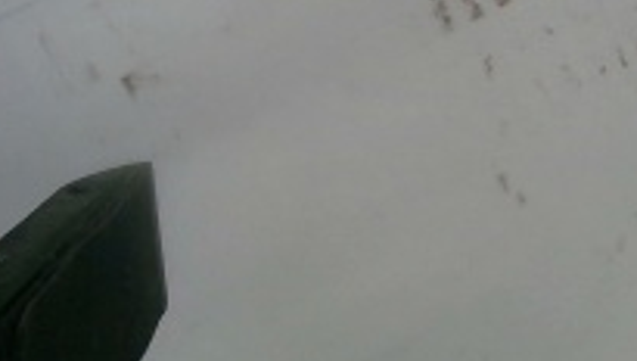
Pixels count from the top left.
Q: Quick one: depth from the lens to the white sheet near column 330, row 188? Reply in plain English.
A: About 0.256 m from the camera.
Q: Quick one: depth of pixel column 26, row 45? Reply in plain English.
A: About 0.247 m from the camera.
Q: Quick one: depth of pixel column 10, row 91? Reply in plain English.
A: About 0.249 m from the camera.
